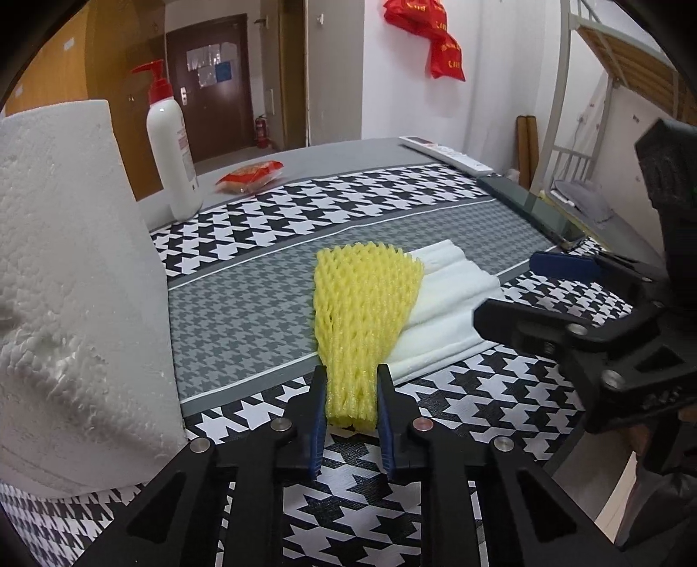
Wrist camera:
point (318, 300) range from camera - 14.7 cm
point (469, 213) range from camera - 26.4 cm
point (525, 243) range from camera - 23.0 cm
point (272, 278) range from camera - 19.0 cm
point (142, 332) range from camera - 10.6 cm
point (313, 199) range from camera - 27.4 cm
